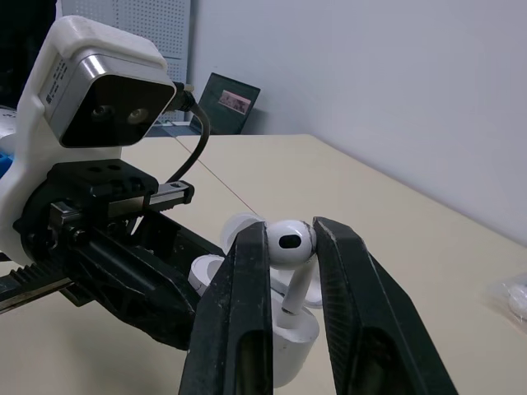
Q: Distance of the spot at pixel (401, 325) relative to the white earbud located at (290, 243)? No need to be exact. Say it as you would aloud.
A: Four centimetres.
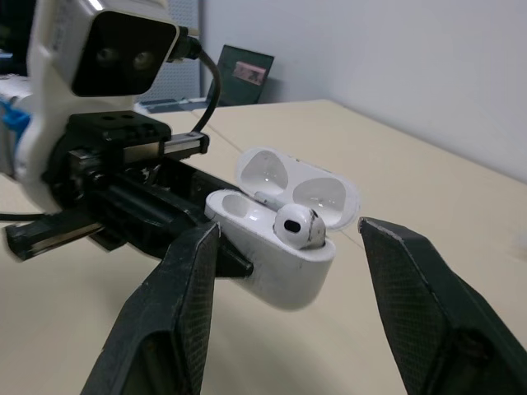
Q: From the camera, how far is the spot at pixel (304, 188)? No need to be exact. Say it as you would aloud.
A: Twelve centimetres.
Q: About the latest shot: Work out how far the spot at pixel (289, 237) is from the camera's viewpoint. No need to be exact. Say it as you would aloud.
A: Ten centimetres.
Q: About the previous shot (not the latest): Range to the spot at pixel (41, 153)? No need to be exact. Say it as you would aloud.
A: Thirteen centimetres.
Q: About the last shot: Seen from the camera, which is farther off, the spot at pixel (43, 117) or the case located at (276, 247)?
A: The spot at pixel (43, 117).
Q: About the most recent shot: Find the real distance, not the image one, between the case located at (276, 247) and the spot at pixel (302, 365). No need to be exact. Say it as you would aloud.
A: Sixteen centimetres.
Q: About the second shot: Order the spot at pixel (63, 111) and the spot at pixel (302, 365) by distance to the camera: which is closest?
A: The spot at pixel (63, 111).
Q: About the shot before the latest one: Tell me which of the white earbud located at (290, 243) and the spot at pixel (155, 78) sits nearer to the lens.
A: The white earbud located at (290, 243).
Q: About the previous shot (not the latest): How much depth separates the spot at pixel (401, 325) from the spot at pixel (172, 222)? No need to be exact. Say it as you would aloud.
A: Nine centimetres.
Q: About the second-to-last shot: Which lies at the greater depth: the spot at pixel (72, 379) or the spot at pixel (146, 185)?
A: The spot at pixel (72, 379).
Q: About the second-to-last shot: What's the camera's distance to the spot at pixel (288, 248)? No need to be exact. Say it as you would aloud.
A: Nine centimetres.
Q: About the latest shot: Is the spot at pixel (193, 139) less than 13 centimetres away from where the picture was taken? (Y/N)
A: N.
